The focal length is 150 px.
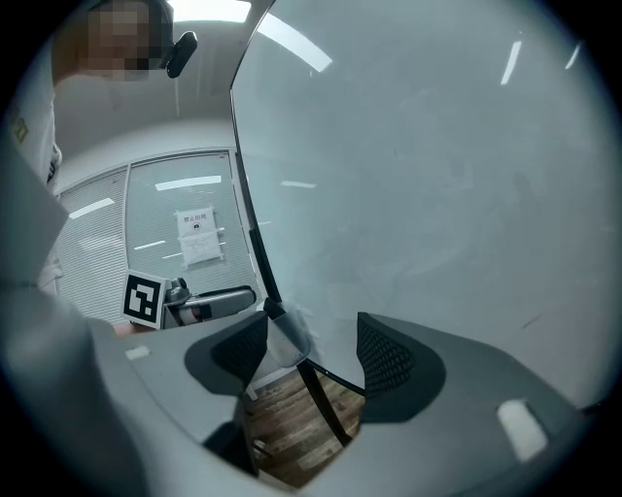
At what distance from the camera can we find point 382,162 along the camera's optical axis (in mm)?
93

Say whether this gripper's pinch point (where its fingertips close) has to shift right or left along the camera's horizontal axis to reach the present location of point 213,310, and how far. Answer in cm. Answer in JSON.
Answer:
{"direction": "left", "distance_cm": 12.1}

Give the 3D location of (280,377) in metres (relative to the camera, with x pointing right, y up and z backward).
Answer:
(-0.292, -1.240, -1.091)

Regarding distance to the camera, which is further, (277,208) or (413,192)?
(277,208)

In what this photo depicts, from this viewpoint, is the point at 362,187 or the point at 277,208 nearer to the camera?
the point at 362,187

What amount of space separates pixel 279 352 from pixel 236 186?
1477 mm

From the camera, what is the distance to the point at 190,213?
1031 millimetres

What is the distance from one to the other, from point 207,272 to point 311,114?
1292mm

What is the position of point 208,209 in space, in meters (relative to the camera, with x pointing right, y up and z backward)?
(-0.909, 0.320, -1.125)

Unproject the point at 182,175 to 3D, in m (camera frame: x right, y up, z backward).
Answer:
(-1.210, 0.658, -1.034)

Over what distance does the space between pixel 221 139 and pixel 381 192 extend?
1945 millimetres

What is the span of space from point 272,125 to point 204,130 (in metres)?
1.874

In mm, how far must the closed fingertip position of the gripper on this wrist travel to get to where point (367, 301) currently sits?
67

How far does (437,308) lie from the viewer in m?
0.083

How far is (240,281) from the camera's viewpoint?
45.76 inches

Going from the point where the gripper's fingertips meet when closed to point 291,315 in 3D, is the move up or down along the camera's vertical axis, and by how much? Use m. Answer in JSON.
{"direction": "down", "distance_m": 0.065}

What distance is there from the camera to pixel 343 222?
0.442ft

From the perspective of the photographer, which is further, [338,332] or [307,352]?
[307,352]

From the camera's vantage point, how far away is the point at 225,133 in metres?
1.306

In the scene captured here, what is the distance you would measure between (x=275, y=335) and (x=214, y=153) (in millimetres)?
1772

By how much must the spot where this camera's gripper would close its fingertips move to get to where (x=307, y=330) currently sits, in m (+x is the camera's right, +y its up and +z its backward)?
(0.000, -0.097, -0.130)

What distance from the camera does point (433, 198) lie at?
0.074m

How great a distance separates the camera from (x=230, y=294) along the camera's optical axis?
7.09 inches

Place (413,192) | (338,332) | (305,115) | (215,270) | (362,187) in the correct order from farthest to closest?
(215,270) > (338,332) > (305,115) > (362,187) > (413,192)

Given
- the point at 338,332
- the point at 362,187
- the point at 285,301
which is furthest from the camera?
the point at 285,301

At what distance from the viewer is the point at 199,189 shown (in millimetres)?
1108

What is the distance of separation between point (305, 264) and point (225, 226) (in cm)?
125.0
